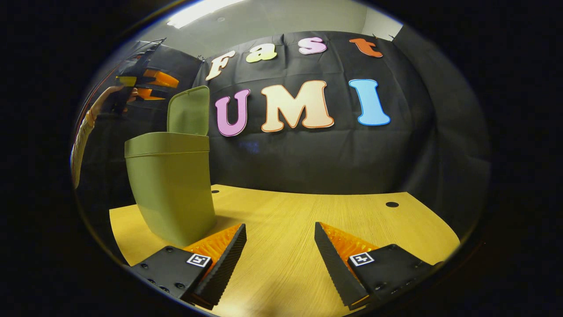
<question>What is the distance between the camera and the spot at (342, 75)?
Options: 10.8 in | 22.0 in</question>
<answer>22.0 in</answer>
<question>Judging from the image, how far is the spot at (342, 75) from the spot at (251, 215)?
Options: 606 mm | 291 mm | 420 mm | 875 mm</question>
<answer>875 mm</answer>
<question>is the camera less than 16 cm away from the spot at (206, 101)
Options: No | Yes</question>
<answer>No</answer>
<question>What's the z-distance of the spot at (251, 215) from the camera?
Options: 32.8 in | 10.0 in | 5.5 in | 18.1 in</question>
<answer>18.1 in</answer>
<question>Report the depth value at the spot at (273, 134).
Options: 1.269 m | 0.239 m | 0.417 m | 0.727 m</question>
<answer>0.727 m</answer>
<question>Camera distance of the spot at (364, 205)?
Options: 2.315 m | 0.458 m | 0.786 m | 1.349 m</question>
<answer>0.458 m</answer>
